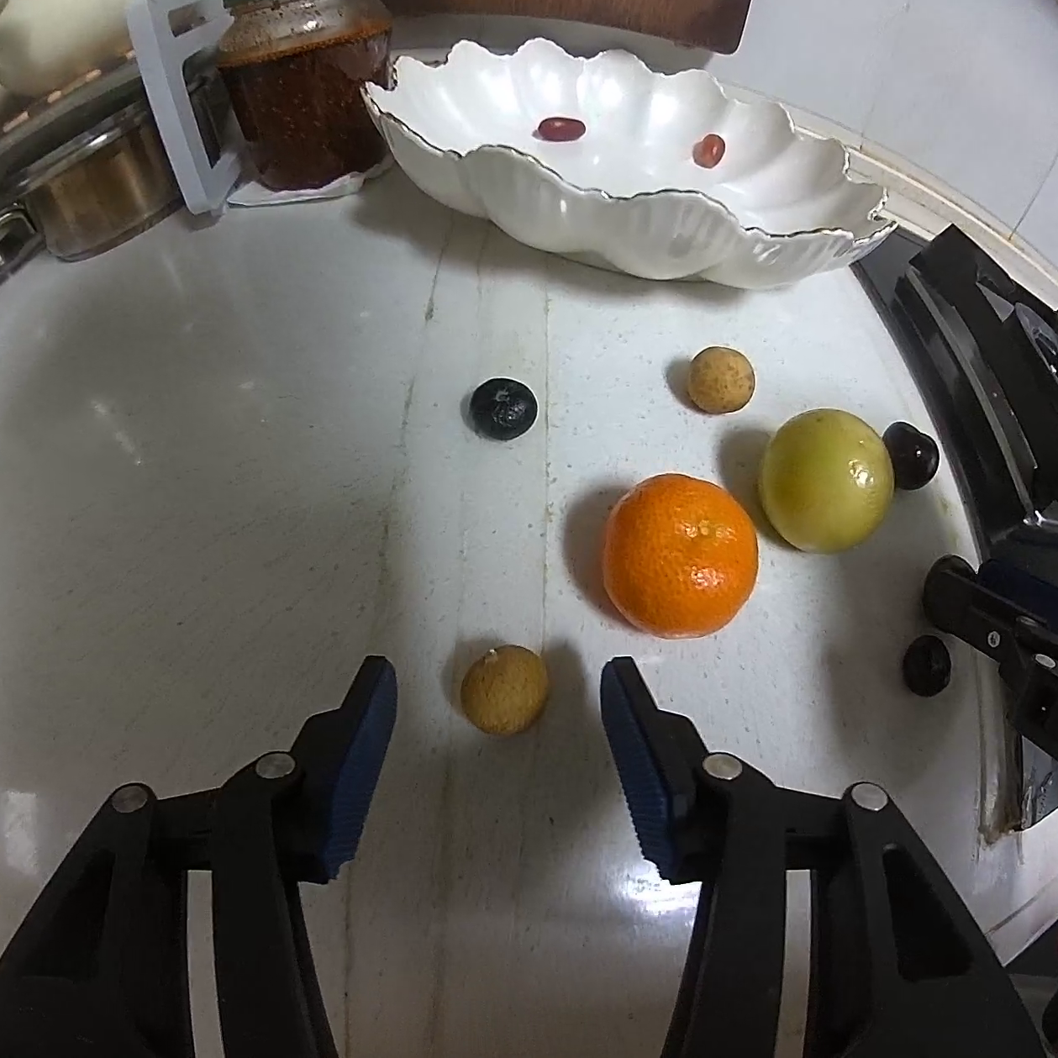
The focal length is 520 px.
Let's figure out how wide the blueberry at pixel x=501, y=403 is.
2.2 cm
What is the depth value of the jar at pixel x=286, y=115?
19.5 cm
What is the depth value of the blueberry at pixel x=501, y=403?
16.5 cm
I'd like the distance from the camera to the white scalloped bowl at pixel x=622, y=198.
14.1 cm
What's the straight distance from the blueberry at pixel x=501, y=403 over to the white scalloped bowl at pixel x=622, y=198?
8.3 cm
